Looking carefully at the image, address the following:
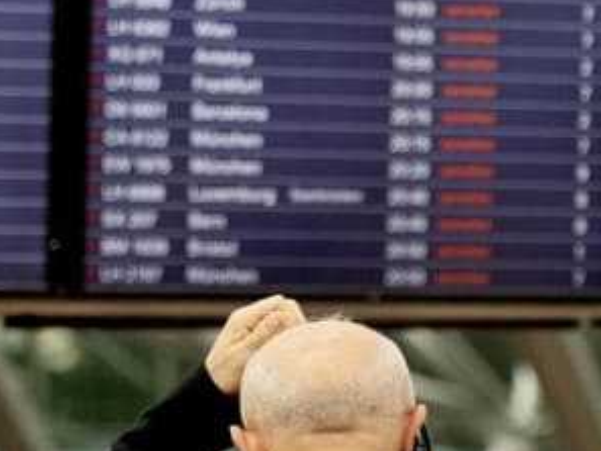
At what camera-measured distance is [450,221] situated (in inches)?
338

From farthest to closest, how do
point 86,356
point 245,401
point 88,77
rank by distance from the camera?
point 86,356
point 88,77
point 245,401

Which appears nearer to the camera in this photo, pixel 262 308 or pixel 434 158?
pixel 262 308

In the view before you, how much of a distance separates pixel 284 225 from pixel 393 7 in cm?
51

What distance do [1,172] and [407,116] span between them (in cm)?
89

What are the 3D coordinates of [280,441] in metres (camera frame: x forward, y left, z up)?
(5.03, 0.02, -0.26)

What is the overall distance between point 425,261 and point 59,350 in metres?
35.3

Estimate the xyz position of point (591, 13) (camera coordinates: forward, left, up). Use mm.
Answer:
(8653, -609, 444)

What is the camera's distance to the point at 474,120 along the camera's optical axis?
28.3 ft

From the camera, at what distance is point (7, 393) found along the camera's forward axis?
542 inches

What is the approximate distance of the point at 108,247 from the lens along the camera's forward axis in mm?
8274

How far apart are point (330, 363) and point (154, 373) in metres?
38.8

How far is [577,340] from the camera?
1308 centimetres

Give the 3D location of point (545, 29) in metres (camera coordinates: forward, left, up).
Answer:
(8.65, -0.51, 0.41)

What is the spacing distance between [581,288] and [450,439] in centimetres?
3337

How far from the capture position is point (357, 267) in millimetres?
8462

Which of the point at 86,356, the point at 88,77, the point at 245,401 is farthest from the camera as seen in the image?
the point at 86,356

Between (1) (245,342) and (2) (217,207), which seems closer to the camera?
(1) (245,342)

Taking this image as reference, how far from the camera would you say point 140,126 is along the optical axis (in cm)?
829

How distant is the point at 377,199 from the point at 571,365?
14.4 ft

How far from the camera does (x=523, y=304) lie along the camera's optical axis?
8596mm

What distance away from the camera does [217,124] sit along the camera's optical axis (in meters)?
8.37

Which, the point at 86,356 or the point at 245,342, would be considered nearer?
the point at 245,342
